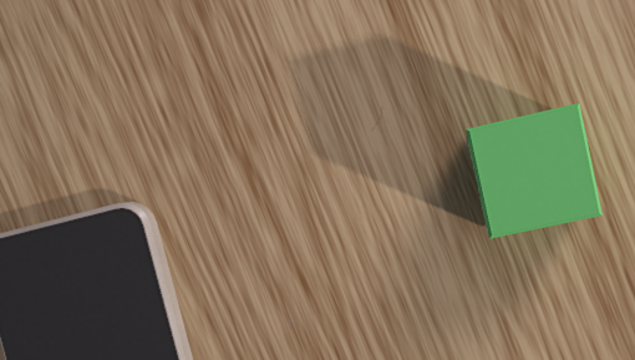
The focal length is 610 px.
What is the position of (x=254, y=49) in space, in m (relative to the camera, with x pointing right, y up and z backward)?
(-0.023, 0.049, -0.237)

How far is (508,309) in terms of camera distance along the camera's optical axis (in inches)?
8.46

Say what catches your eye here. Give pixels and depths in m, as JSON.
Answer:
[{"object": "cube", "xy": [534, 171], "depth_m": 0.179}]

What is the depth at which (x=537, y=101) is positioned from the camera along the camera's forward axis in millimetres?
211

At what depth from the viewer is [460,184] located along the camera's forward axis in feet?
0.717

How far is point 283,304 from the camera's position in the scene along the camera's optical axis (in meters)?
0.236

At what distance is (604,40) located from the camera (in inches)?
8.08

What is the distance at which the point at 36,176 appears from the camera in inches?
10.27

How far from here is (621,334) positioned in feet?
0.672

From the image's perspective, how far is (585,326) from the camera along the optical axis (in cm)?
20.8

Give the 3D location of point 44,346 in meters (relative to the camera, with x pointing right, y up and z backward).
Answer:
(-0.107, -0.066, -0.252)
